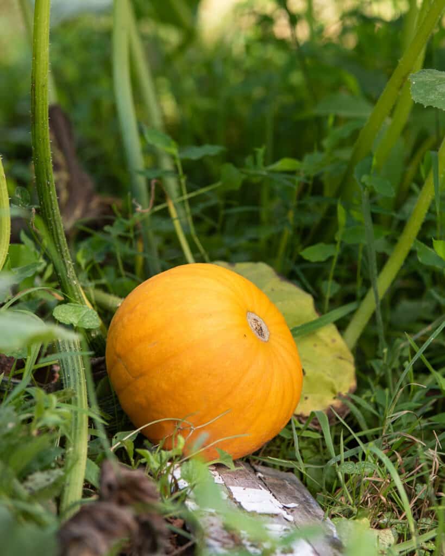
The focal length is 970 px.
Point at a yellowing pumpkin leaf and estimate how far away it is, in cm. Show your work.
Pixel: (310, 346)
Opposite edges: (261, 263), (344, 408)
Apparent size = sqrt((344 - 261)^2 + (408 - 263)^2) = 167 px
Actual size: about 18.6 cm
Distance = focal length * actual size / apparent size = 970 * 18.6 / 167 = 108.0 cm
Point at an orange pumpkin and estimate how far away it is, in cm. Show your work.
Pixel: (205, 360)
Opposite edges: (126, 298), (283, 425)
Apparent size = sqrt((283 - 126)^2 + (425 - 298)^2) = 202 px
Actual size: about 19.3 cm
Distance = focal length * actual size / apparent size = 970 * 19.3 / 202 = 92.7 cm
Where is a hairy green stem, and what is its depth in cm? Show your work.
Pixel: (75, 426)
Opposite edges: (69, 516), (75, 340)
Apparent size = sqrt((75 - 69)^2 + (516 - 340)^2) = 176 px
Actual size: about 15.2 cm
Distance = focal length * actual size / apparent size = 970 * 15.2 / 176 = 83.8 cm
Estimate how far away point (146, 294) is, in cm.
94.5
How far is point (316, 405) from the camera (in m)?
1.035
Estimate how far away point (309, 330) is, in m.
1.070
